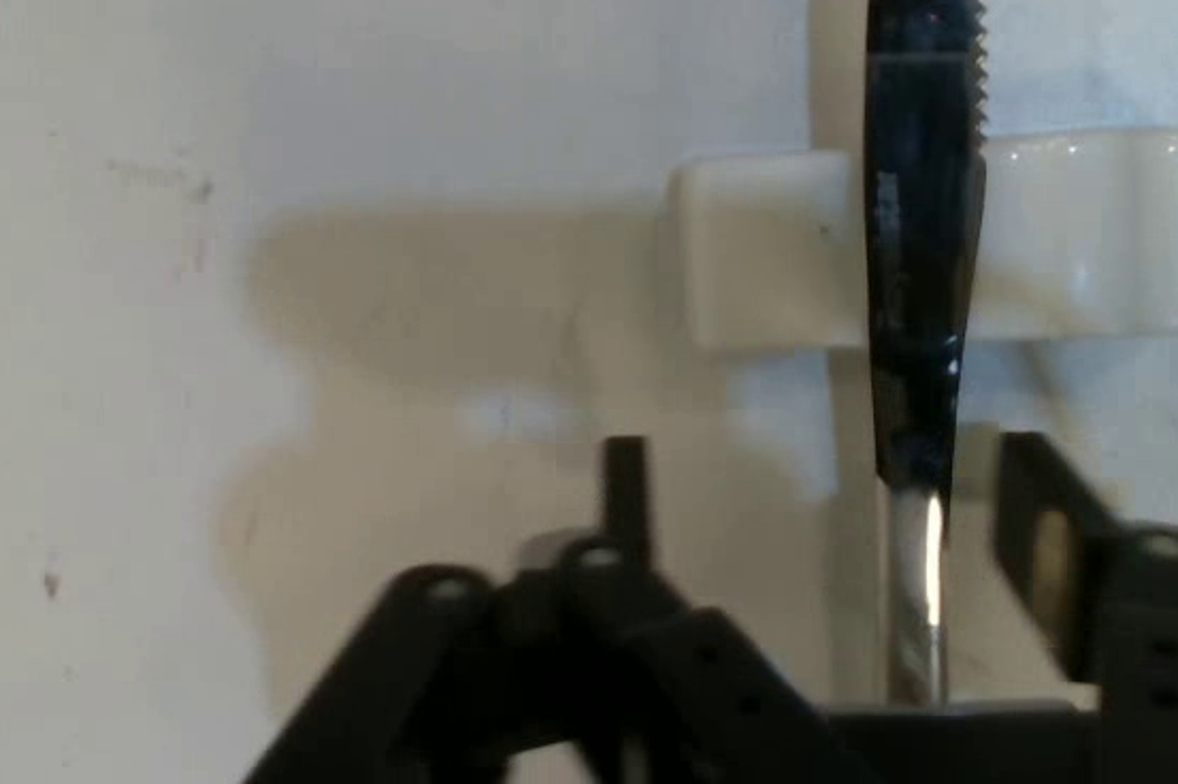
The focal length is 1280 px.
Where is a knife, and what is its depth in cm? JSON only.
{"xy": [923, 43], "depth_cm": 19.0}
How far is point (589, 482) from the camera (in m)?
0.223
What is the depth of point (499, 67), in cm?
22.1
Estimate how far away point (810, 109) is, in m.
0.215
